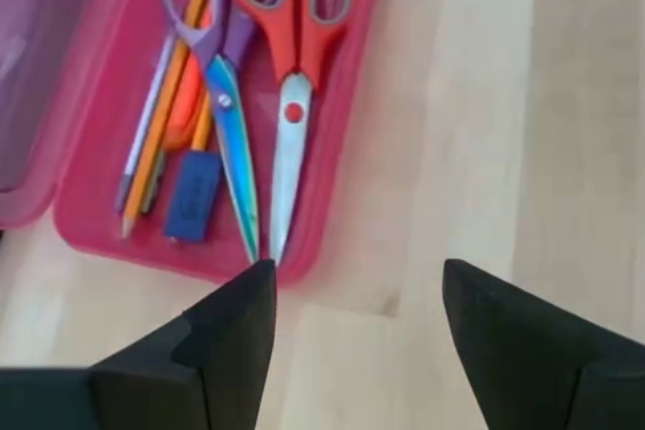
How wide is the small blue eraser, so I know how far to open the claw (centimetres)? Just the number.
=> 2.3
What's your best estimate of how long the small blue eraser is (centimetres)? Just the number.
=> 5.0
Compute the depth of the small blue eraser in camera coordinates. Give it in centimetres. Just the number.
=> 22.8
